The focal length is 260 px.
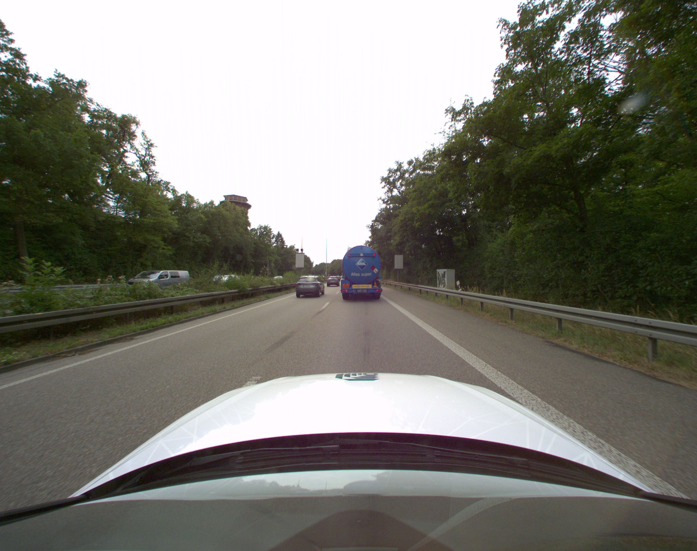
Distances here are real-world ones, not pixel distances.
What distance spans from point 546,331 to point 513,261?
865cm

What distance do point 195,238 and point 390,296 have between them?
3168cm

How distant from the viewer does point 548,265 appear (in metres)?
11.2

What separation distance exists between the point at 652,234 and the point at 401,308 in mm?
8160

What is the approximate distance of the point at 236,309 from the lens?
41.3 feet

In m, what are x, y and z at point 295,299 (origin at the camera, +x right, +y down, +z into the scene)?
(-4.03, 1.71, 18.01)

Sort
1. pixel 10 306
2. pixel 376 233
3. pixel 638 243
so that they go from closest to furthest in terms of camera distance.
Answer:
pixel 10 306, pixel 638 243, pixel 376 233

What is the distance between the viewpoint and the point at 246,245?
53.8 m

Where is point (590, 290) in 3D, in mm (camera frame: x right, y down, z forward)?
(8137, 569, 8964)

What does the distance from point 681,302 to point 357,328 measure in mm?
8195

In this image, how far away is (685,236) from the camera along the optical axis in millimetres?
6337

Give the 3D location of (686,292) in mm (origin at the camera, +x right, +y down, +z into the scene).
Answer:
(8161, 445, 6388)

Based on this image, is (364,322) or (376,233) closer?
(364,322)

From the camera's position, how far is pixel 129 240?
2686 cm

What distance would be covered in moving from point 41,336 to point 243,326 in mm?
4285

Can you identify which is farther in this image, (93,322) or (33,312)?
(93,322)

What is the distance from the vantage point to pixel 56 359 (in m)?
4.93

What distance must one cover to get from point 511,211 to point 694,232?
595 centimetres

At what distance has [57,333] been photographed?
20.6 feet

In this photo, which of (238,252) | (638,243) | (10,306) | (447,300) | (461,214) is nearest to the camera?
(10,306)

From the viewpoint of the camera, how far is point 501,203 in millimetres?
11416

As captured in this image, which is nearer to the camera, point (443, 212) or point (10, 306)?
point (10, 306)

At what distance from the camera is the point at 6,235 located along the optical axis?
18802mm
